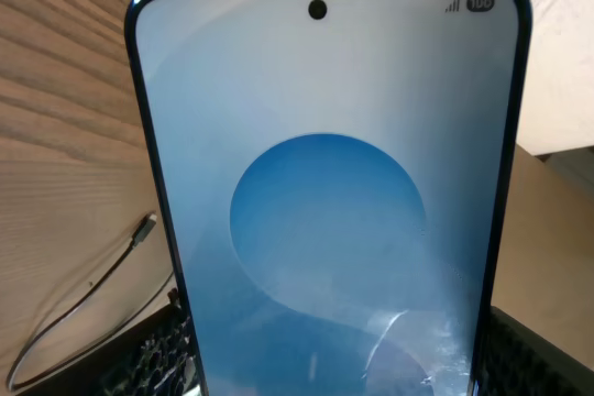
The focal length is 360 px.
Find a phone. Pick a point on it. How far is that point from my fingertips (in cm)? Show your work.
Where the fingertips would meet: at (331, 325), depth ≈ 9.5 cm
Phone: at (330, 106), depth ≈ 7.4 cm
Forward = object depth - fingertip depth = 7.4 - 9.5 = -2.1 cm
Right of the fingertips ≈ 0.0 cm
Down from the fingertips ≈ -5.3 cm
Straight-line distance = sqrt(forward^2 + right^2 + down^2) = sqrt((-2.1)^2 + 0.0^2 + (-5.3)^2) = 5.7 cm
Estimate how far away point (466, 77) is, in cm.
7.1
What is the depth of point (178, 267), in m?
0.087
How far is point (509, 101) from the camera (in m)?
0.071
